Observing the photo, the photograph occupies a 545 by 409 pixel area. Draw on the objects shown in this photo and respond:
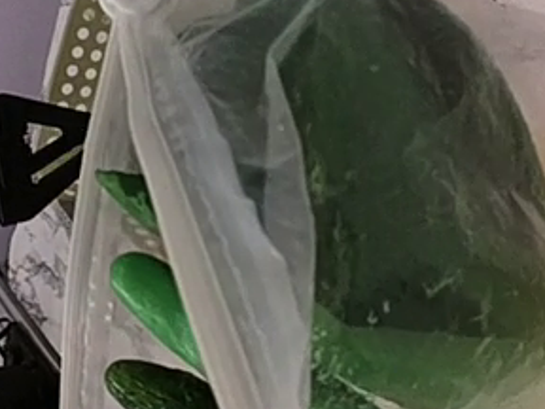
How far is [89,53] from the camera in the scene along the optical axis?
46.8cm

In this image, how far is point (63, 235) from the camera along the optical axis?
62.6 cm

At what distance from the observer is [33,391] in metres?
0.625

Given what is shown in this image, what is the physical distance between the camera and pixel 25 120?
32.2 centimetres

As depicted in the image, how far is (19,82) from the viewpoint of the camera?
0.739m

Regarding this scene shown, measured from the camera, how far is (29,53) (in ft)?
2.411

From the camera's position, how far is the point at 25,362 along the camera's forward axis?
66.0 cm

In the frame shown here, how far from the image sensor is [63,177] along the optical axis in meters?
0.338

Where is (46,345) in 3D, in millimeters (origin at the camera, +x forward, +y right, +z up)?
(654, -238, -152)

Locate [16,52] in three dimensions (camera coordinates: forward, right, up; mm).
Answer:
(722, -306, 178)

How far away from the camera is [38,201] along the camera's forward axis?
1.078 ft

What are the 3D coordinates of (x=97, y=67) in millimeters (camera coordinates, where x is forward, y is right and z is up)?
(477, -133, 103)
